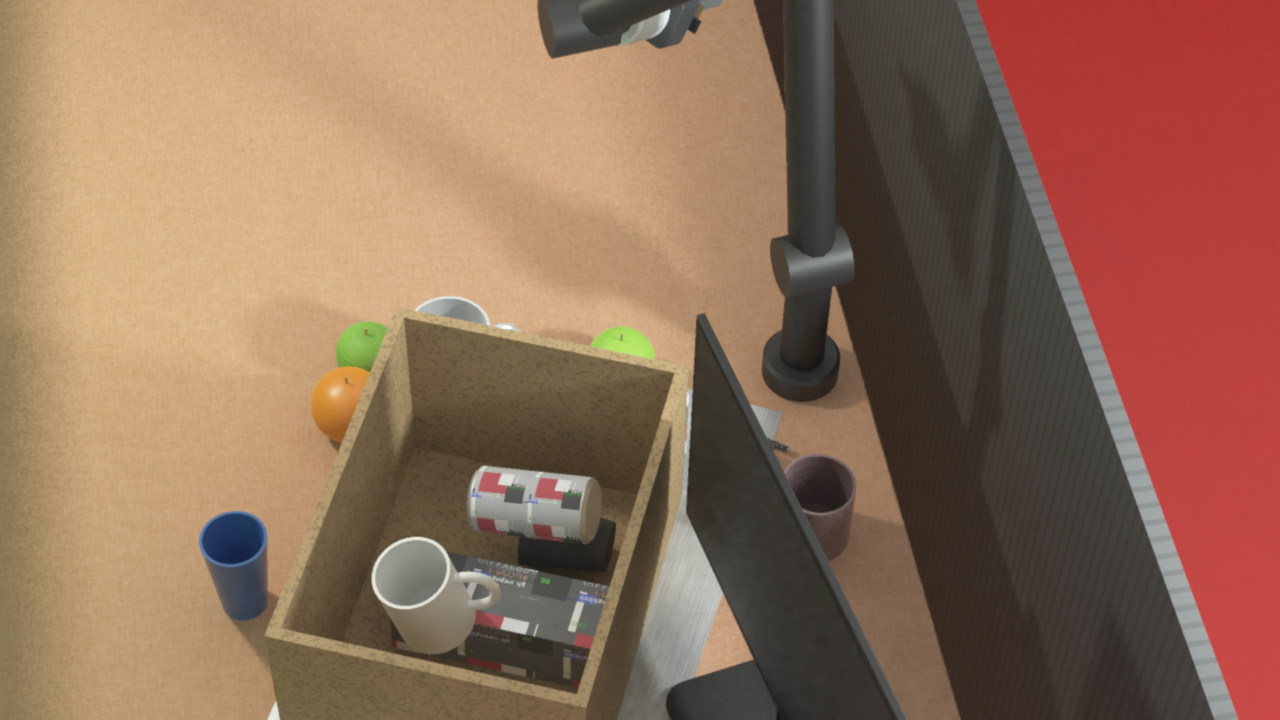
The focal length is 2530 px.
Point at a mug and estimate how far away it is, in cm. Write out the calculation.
Pixel: (428, 595)
Edge pixels: (382, 553), (470, 629)
Span in the image = √((470 - 382)² + (629 - 553)²) = 116 px
Real span ≈ 11.4 cm
Depth = focal length × real span / span in the image = 2530 × 11.4 / 116 = 248.6 cm
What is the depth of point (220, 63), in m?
3.048
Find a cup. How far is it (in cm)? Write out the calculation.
Pixel: (237, 562)
Edge pixels: (207, 566), (267, 566)
Span in the image = 267 - 207 = 60 px
Real span ≈ 5.9 cm
Depth = focal length × real span / span in the image = 2530 × 5.9 / 60 = 248.8 cm
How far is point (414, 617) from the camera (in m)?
2.375
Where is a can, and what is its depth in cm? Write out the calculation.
Pixel: (534, 504)
Edge pixels: (467, 497), (600, 512)
Span in the image = √((600 - 467)² + (512 - 497)²) = 134 px
Real span ≈ 13.2 cm
Depth = focal length × real span / span in the image = 2530 × 13.2 / 134 = 249.2 cm
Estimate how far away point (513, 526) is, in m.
2.493
